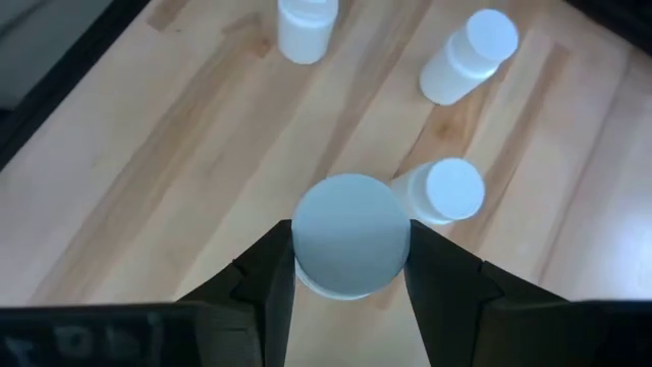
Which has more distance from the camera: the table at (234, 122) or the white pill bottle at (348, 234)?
table

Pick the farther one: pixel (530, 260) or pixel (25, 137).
pixel (530, 260)

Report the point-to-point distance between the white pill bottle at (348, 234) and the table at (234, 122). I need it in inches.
7.0

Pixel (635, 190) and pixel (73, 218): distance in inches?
17.6

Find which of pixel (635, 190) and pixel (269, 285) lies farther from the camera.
pixel (635, 190)

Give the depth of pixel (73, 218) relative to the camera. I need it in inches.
8.7

